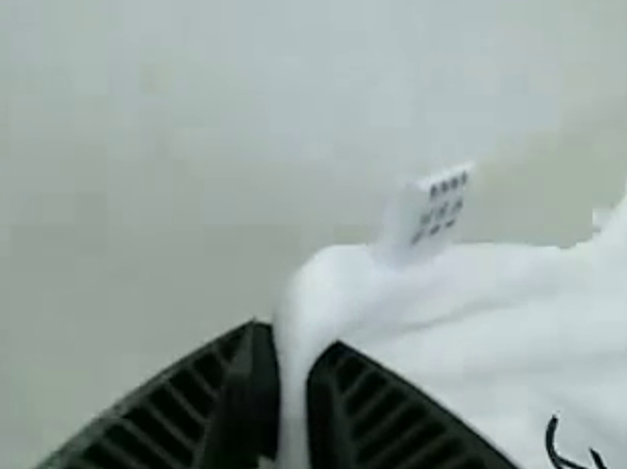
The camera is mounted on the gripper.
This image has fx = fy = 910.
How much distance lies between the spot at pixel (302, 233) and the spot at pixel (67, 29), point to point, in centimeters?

Approx. 13.6 centimetres

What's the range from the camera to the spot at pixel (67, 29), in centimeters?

Approx. 37.3 centimetres

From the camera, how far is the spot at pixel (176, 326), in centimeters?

Approx. 33.7 centimetres

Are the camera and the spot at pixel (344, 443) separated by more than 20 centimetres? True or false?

False

